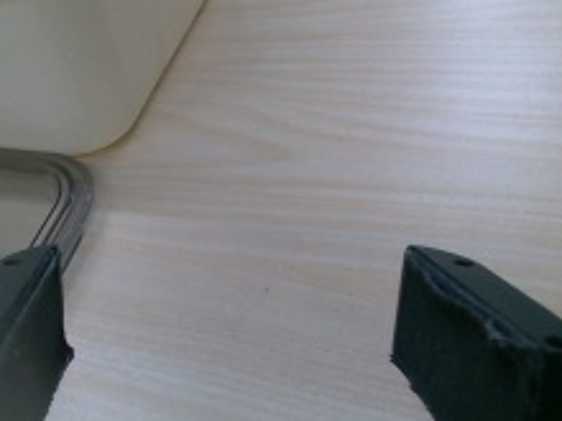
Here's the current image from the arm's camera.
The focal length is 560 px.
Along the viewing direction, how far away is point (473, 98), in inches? That's 9.3 inches.
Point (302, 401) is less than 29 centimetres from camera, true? yes
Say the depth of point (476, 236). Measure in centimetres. 18.9 centimetres or so.
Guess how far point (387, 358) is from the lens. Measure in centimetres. Around 16.0 centimetres.
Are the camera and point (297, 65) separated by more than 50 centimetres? no
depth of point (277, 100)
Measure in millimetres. Depth: 244 millimetres.
